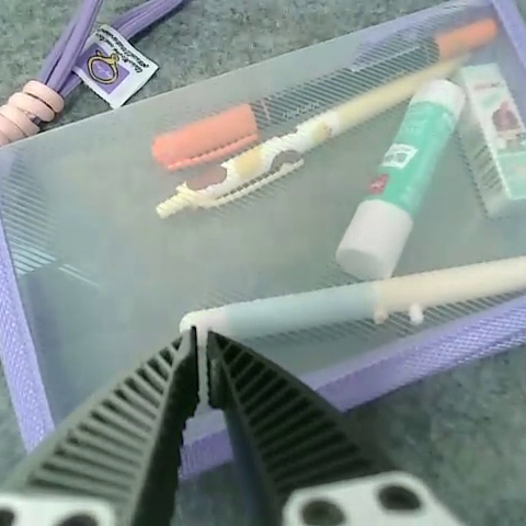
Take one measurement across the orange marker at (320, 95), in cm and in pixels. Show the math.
True size ≈ 14.8 cm
Opposite edges: (157, 159), (496, 28)
Apparent size = √((496 − 157)² + (159 − 28)²) = 363 px
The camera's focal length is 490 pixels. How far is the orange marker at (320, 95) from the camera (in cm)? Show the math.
Depth = focal length × true size / apparent size = 490 × 14.8 / 363 = 20.0 cm
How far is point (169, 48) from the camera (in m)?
0.219
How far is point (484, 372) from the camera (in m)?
0.168
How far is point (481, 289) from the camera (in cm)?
16.5
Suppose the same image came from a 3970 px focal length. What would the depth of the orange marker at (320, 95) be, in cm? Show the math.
Depth = focal length × true size / apparent size = 3970 × 14.8 / 363 = 161.9 cm
